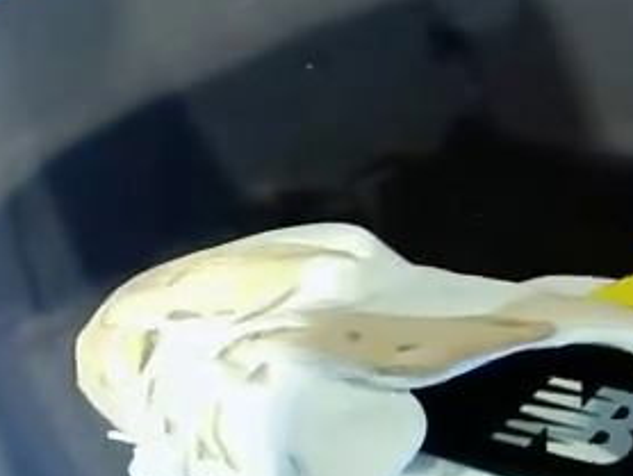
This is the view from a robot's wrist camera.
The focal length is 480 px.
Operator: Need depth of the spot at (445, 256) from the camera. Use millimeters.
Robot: Roughly 202 millimeters.
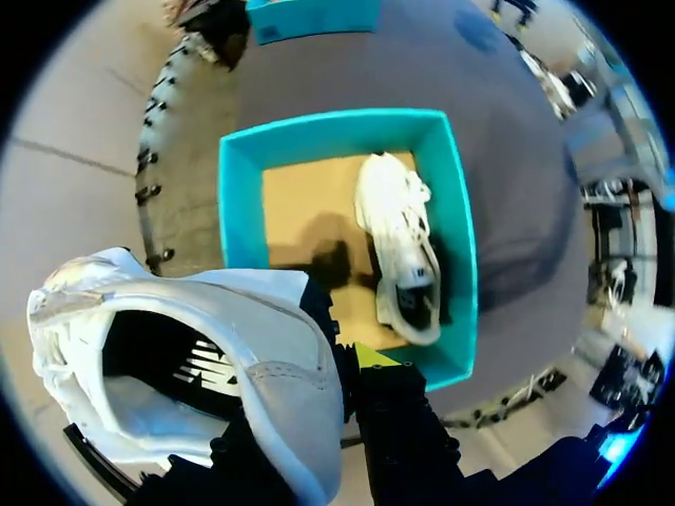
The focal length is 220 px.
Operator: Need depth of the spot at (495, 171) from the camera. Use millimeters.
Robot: Roughly 364 millimeters.
